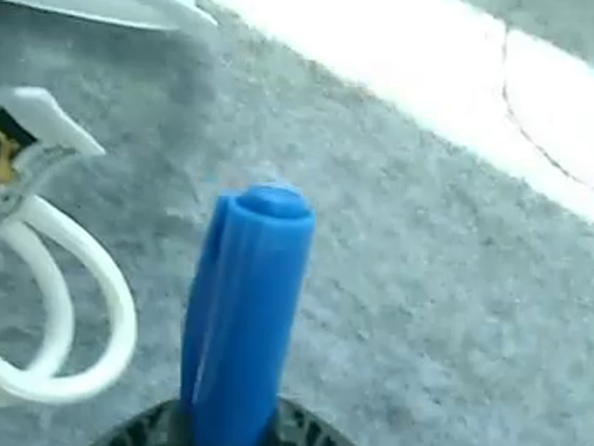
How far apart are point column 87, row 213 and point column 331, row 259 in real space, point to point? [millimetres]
80 mm or so.

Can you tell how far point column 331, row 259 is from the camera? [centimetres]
25.1 cm.

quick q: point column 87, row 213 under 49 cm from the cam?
Yes

